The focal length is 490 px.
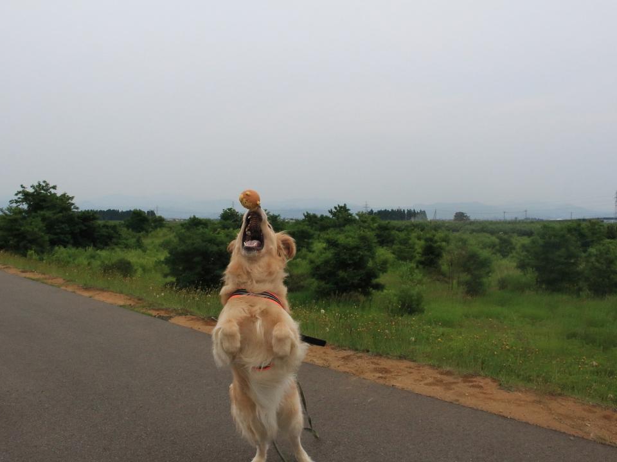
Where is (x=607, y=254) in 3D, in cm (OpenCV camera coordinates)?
(819, 65, 1354)

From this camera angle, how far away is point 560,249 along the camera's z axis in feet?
46.4

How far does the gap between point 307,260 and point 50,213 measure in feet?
62.1

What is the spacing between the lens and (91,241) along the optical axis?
29728 mm

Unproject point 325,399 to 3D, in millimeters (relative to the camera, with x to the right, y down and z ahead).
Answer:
(179, 1788, 5147)

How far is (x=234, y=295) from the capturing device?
10.9ft

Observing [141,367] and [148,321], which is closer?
[141,367]

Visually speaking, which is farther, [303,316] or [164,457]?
[303,316]

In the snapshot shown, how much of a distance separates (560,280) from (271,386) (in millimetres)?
13349

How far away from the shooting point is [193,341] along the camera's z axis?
7.44m

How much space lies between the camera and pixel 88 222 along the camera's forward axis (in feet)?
97.0

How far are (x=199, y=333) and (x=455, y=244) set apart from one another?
10.7m

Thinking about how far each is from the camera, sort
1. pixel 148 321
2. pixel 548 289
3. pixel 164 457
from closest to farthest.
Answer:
pixel 164 457 → pixel 148 321 → pixel 548 289

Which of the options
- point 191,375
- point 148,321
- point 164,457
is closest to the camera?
point 164,457

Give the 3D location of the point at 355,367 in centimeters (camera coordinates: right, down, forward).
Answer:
(60, 177, 627)

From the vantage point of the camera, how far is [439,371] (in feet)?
20.3

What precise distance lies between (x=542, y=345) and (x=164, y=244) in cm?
1181

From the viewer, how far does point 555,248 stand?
46.8 ft

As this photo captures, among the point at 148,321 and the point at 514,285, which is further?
the point at 514,285

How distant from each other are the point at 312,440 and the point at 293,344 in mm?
1583

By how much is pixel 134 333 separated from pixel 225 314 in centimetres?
542

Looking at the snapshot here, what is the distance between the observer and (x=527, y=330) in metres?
9.88

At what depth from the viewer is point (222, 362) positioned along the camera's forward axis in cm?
310
